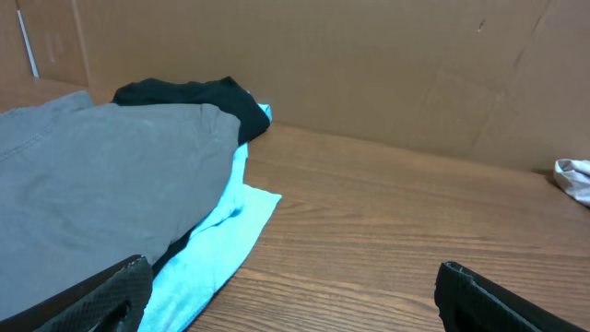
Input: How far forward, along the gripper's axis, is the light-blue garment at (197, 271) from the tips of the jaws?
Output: Still 12.0 centimetres.
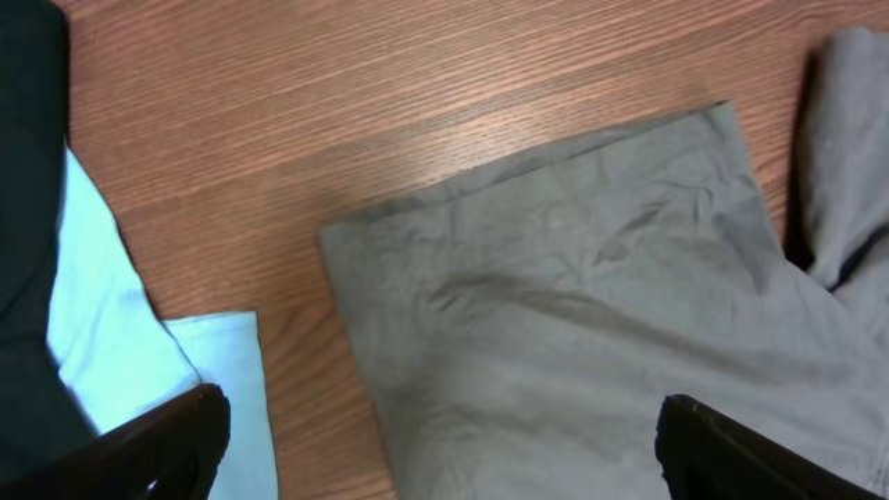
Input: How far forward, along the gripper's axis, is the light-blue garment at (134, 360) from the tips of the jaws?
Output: Still 14.9 centimetres.
